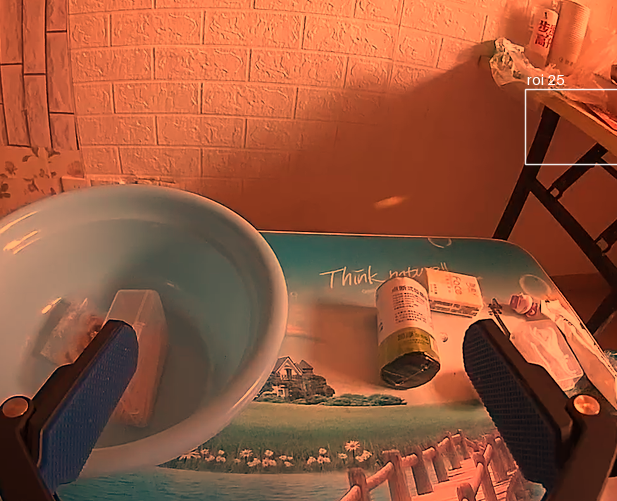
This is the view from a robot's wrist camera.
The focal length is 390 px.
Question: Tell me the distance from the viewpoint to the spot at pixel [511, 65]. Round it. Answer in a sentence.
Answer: It's 57 centimeters away.

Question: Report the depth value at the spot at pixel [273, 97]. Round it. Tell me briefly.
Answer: Somewhere near 76 centimeters.

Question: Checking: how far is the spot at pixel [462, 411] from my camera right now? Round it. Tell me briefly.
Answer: About 29 centimeters.

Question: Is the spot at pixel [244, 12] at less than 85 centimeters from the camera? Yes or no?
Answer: yes

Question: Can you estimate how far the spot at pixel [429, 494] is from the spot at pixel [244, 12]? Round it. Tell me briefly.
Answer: Roughly 78 centimeters.

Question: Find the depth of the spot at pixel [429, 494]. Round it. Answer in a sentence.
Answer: I'd estimate 23 centimeters.

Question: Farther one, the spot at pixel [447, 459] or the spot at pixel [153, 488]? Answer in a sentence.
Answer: The spot at pixel [447, 459] is the farther one.

